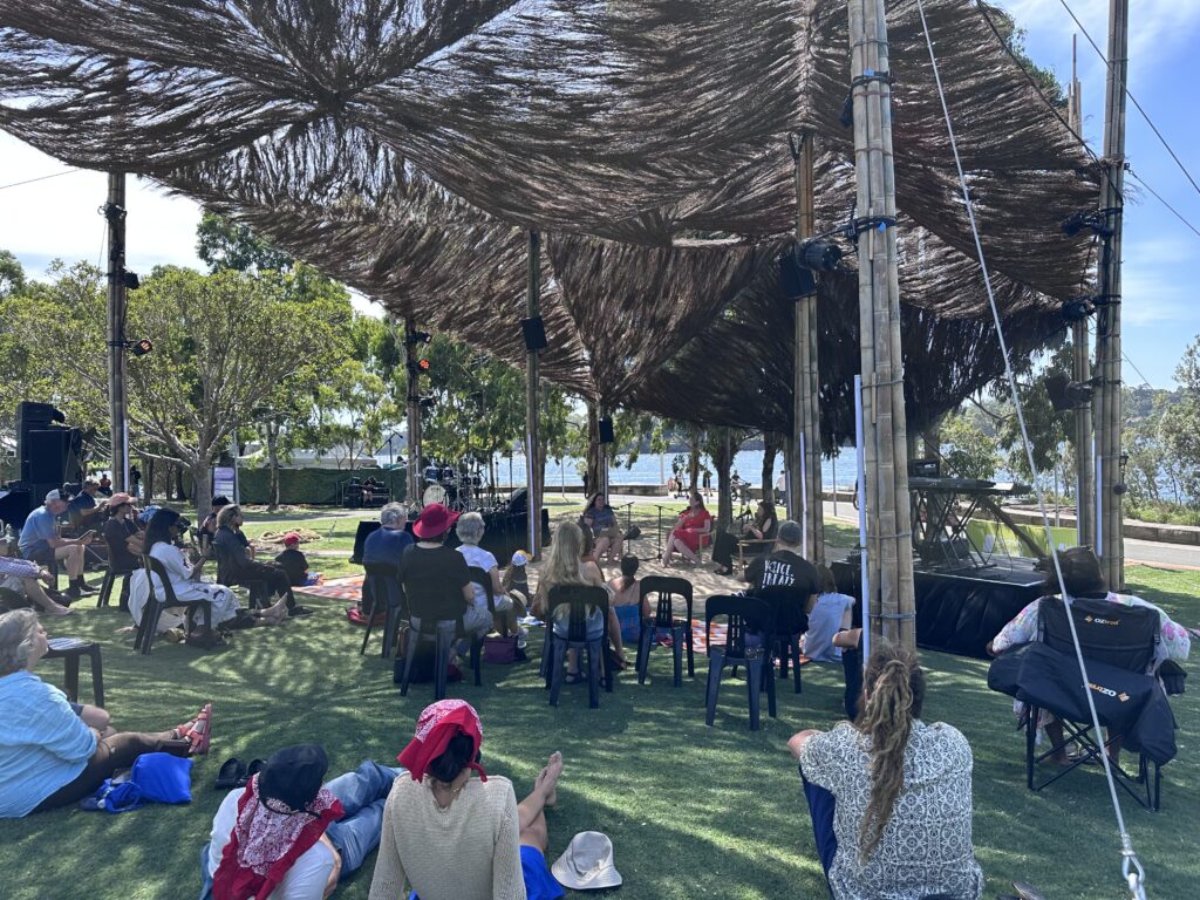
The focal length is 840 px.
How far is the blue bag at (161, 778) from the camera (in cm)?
373.0
